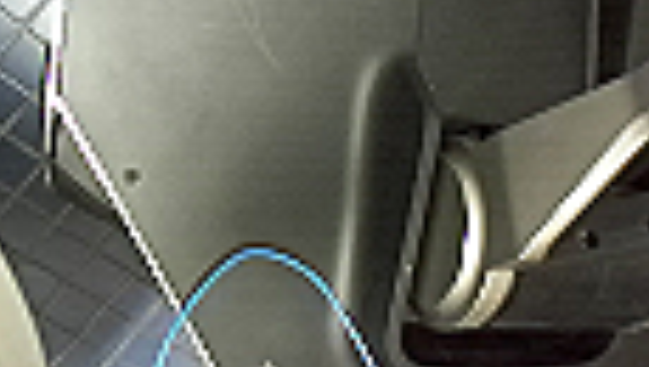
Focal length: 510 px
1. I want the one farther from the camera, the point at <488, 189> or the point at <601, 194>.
I'd go with the point at <488, 189>.
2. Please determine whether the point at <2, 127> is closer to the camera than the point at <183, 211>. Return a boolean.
false
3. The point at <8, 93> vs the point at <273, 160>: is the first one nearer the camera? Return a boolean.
false
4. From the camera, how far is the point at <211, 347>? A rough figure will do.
Roughly 333 millimeters.
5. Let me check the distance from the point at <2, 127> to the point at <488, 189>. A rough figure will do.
roughly 522 millimeters
